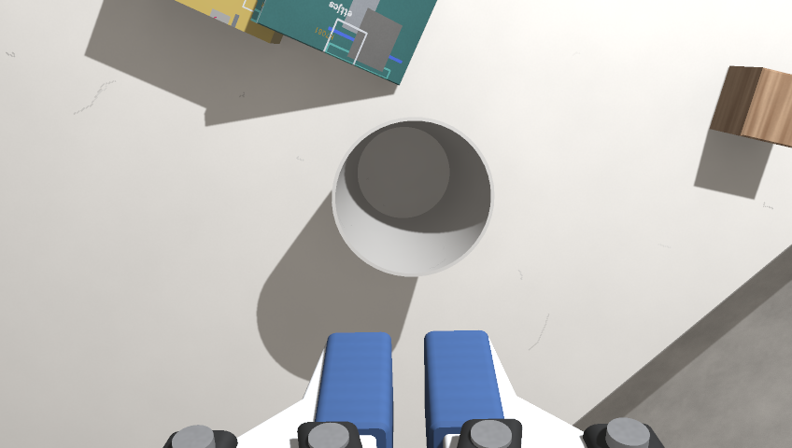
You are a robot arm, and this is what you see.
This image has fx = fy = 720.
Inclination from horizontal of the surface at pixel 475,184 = 82°
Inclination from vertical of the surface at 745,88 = 0°
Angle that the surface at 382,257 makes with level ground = 82°
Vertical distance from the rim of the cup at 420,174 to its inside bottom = 6 cm
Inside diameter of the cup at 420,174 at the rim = 6 cm
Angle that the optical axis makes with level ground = 76°
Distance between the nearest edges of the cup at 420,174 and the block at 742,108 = 12 cm
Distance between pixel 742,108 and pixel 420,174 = 14 cm
